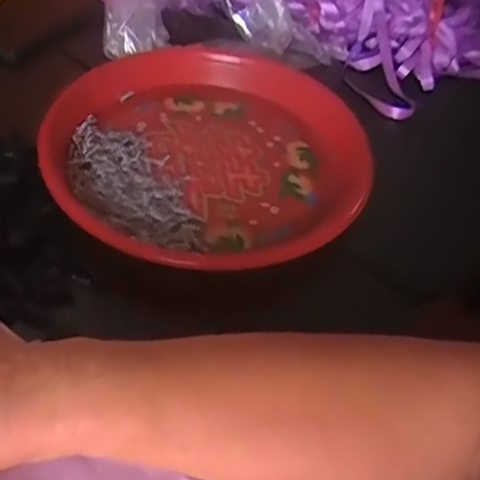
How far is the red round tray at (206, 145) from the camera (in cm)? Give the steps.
Edges: (37, 153), (372, 153)
True size ≈ 25.2 cm
Size in the image = 372 - 37 = 335 px
Focal length ≈ 660 px
Depth = focal length · true size / size in the image = 660 · 25.2 / 335 = 49.6 cm
